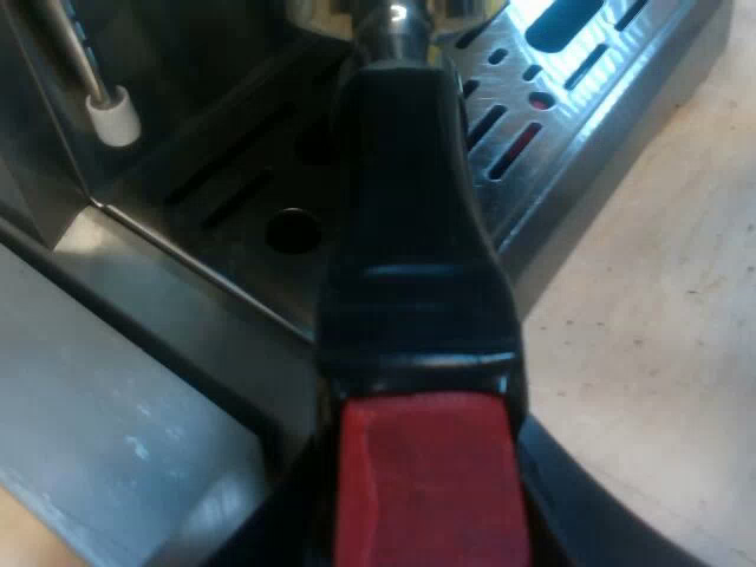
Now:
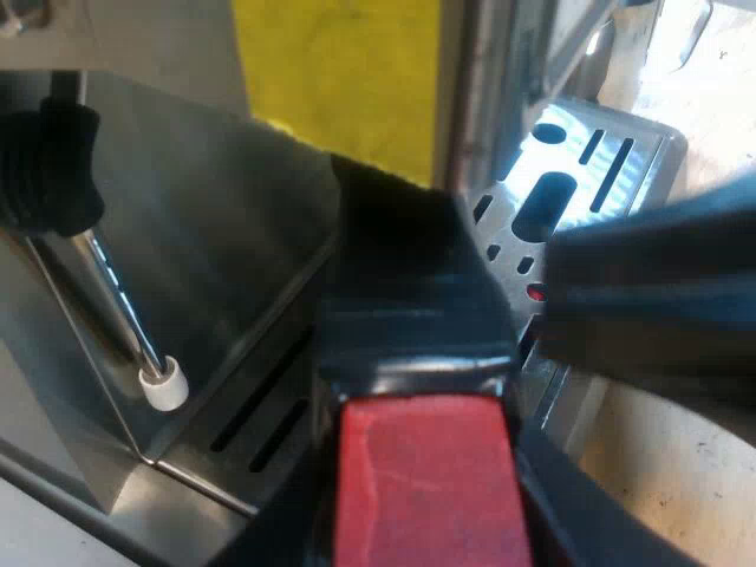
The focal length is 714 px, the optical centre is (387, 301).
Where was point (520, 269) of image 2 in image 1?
[525, 76]
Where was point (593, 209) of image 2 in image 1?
[618, 27]
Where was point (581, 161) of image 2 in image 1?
out of view
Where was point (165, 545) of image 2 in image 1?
[106, 285]
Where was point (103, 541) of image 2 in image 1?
[44, 274]
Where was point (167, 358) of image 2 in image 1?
[117, 88]
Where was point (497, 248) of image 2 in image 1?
[505, 53]
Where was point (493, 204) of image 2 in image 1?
[509, 10]
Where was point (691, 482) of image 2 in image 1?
[667, 324]
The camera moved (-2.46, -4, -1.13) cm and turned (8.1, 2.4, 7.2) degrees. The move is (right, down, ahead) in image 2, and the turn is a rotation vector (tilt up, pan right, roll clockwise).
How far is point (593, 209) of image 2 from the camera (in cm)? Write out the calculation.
In image 1: (618, 27)
Lens distortion: small
Corrected for the turn = (618, 27) rotated by (-8.1, -2.4, -7.2) degrees = (548, 117)
Disparity in y = 117 - 209 = -92 px
Pixels from centre = 117 - 301 = -184 px
Depth = (focal length * move down - pixels from centre * move ahead) / disparity = (714 * (-4) - (-184) * (-1.13)) / (-92) = (-2856 - 207.92) / (-92) = -3063.92 / (-92) = 33.3 cm
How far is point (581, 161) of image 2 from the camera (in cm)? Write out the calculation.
In image 1: out of view, so can't triangulate
Depth by eye ≈ 36.9 cm
